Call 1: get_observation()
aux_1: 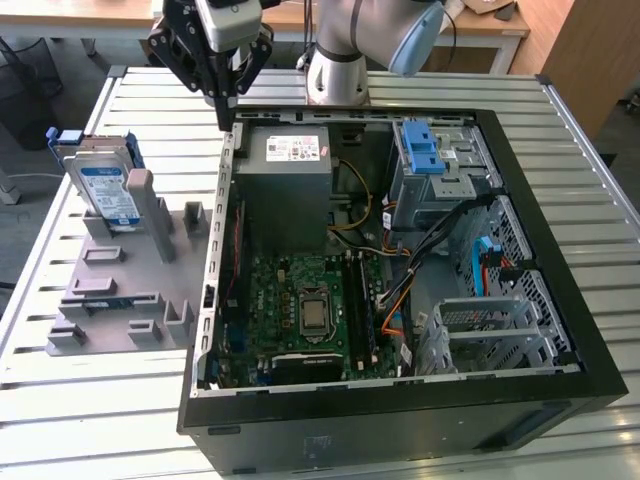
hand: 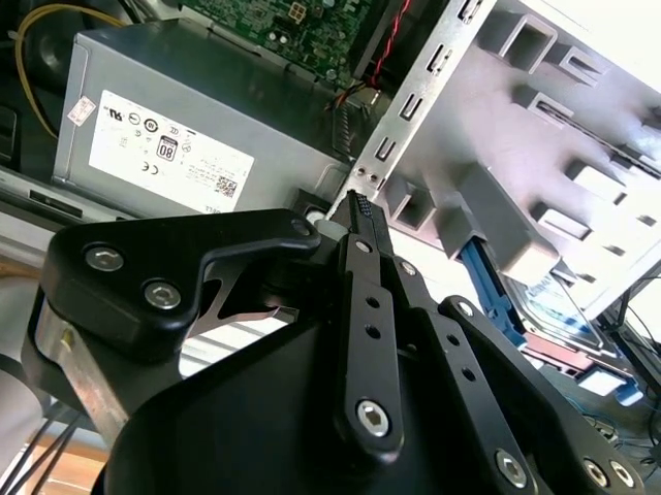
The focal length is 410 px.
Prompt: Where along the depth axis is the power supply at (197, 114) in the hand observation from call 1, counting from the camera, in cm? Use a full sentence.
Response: The camera depth at the power supply at (197, 114) in the hand observation from call 1 is 19.7cm.

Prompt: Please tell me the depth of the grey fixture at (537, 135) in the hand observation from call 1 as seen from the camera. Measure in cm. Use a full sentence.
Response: The grey fixture at (537, 135) in the hand observation from call 1 lies at roughly 35.0cm from the camera.

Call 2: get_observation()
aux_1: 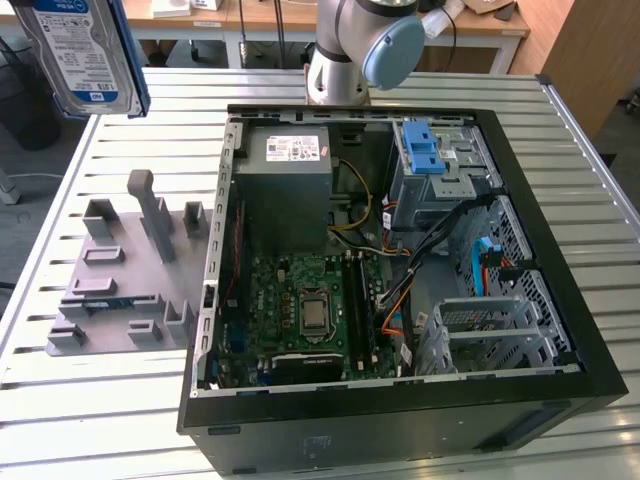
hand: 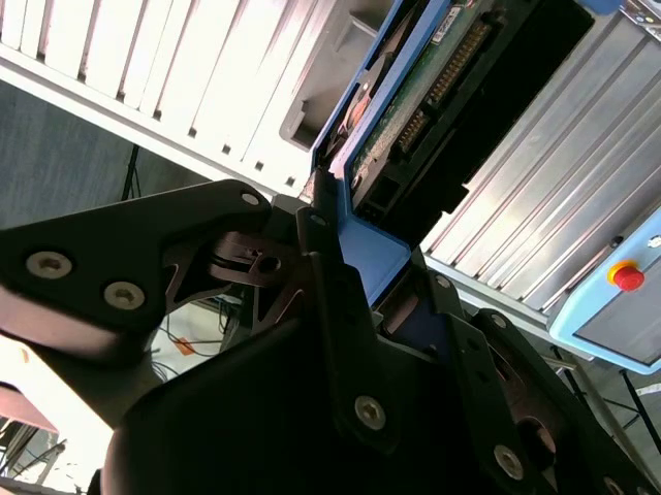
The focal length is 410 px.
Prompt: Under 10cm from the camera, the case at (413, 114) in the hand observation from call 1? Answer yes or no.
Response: no

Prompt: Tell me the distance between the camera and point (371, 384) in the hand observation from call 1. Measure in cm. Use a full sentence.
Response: Measured from the camera, point (371, 384) in the hand observation from call 1 is 7.0cm away.

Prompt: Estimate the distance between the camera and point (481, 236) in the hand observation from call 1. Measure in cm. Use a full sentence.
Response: Measured from the camera, point (481, 236) in the hand observation from call 1 is 36.0cm away.

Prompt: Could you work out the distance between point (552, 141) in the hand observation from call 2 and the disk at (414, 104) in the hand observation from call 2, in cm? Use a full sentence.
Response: Point (552, 141) in the hand observation from call 2 and the disk at (414, 104) in the hand observation from call 2 sit about 40.2cm from each other.

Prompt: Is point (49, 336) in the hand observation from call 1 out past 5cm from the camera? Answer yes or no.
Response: yes

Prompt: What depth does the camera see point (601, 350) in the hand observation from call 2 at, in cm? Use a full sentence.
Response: The distance between the lens and point (601, 350) in the hand observation from call 2 is 55.9cm.

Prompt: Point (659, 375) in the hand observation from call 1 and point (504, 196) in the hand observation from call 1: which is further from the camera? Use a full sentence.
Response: Depth comparison of point (659, 375) in the hand observation from call 1 and point (504, 196) in the hand observation from call 1: the farther is point (659, 375) in the hand observation from call 1.

